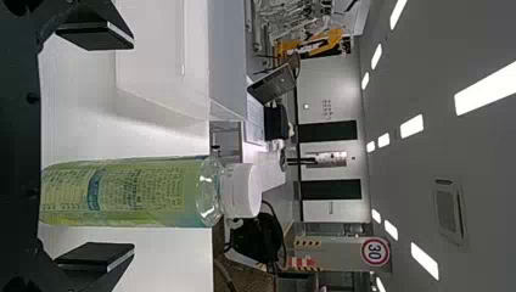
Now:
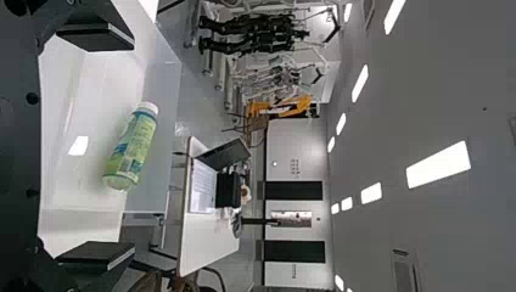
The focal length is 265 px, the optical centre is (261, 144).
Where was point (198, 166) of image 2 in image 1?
[249, 97]
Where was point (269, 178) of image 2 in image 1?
[301, 121]
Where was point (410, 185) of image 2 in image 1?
[459, 112]
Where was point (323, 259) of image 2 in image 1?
[359, 196]
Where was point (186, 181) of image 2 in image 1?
[240, 112]
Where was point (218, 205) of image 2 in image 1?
[267, 137]
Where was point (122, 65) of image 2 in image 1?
out of view
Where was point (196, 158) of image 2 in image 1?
[246, 90]
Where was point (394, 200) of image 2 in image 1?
[439, 129]
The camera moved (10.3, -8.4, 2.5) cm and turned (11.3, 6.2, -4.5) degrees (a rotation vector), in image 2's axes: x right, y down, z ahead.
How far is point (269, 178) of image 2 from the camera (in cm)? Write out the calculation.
Same point in image 1: (301, 121)
Lens distortion: small
With the camera's turn undone = (301, 121) rotated by (-11.3, -6.2, 4.5) degrees = (272, 175)
Shift in x = 272 - 269 = 3 px, too small to triangulate
Depth by eye: about 742.4 cm
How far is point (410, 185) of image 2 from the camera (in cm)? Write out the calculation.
Same point in image 1: (459, 112)
Lens distortion: small
With the camera's turn undone = (459, 112) rotated by (-11.3, -6.2, 4.5) degrees = (417, 178)
Shift in x = 417 - 410 = 7 px, too small to triangulate
Depth by eye: about 330.4 cm
